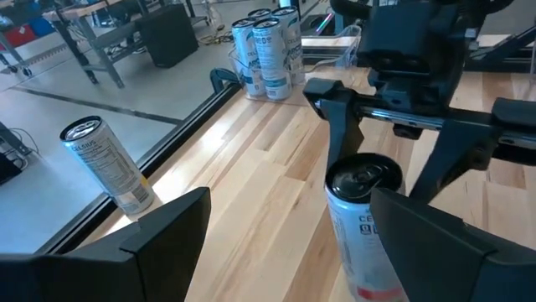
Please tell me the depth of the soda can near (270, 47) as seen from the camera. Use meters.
0.522

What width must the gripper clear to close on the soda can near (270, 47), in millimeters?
56

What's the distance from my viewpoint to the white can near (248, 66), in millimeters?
584

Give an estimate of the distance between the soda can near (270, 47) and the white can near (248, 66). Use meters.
0.081

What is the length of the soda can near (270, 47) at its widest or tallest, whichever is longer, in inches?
6.3

